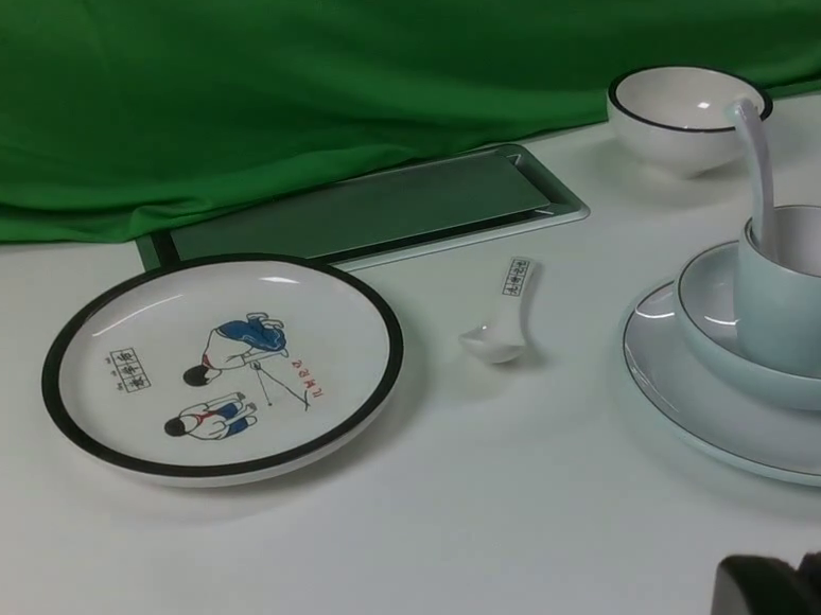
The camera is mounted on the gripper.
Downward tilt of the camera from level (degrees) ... 36
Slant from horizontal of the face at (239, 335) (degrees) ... 1
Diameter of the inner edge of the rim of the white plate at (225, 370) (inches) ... 7
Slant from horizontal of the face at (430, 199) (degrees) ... 1
